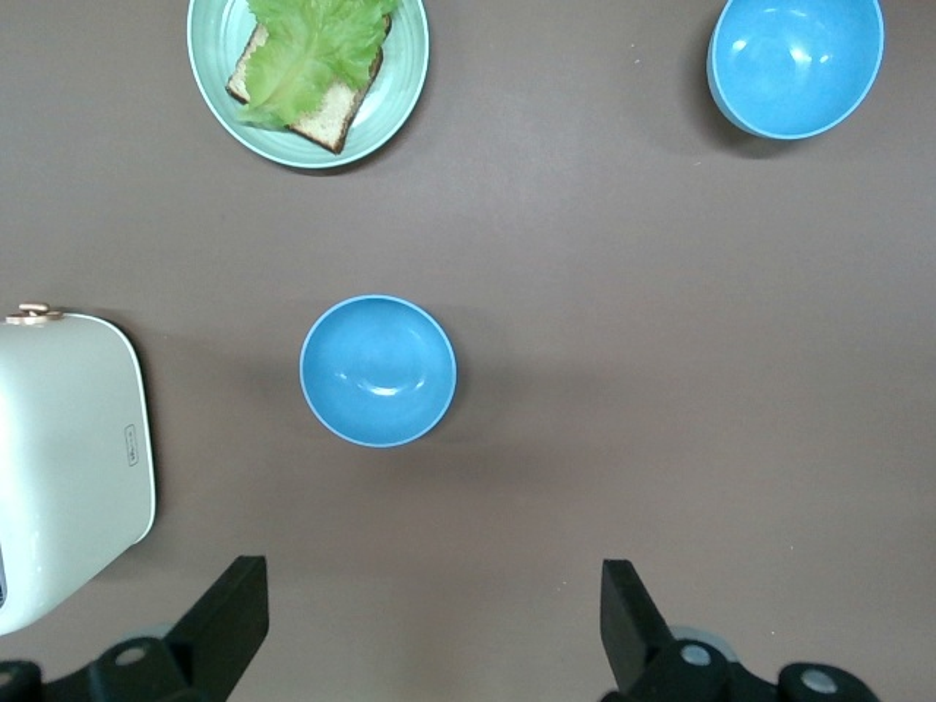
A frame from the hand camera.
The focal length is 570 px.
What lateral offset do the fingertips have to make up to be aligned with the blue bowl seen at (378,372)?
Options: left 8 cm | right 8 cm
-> left 8 cm
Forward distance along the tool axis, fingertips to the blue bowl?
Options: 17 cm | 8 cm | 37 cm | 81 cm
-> 37 cm
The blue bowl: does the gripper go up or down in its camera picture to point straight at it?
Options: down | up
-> up
